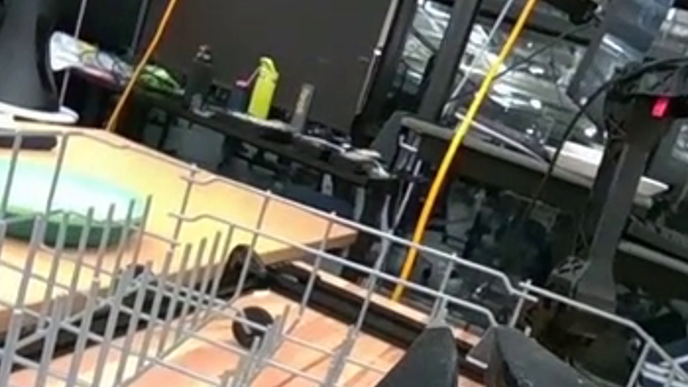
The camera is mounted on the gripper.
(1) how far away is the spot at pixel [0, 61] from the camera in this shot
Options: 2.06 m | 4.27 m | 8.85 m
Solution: 2.06 m
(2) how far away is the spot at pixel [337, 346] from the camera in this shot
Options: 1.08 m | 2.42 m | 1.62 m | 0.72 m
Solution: 0.72 m
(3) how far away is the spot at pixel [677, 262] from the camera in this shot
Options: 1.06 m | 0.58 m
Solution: 1.06 m
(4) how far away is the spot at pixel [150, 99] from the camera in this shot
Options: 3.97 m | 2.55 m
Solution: 2.55 m
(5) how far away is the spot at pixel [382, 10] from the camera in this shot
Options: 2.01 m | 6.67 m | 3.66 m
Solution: 3.66 m
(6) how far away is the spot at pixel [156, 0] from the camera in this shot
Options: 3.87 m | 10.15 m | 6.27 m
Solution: 3.87 m
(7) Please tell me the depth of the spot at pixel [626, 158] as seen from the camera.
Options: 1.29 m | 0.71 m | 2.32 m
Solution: 0.71 m
